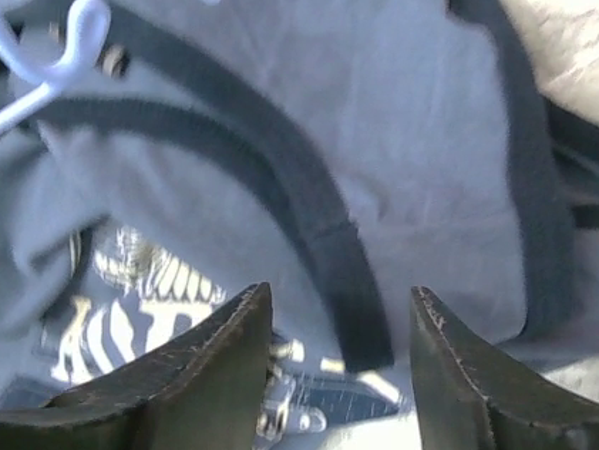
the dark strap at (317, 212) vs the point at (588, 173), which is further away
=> point at (588, 173)
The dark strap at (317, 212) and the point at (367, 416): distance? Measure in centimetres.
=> 8.1
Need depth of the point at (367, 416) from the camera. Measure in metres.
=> 0.205
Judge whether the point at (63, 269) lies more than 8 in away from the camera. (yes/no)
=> yes
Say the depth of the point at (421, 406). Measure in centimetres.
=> 11.8
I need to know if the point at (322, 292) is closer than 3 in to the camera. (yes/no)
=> no
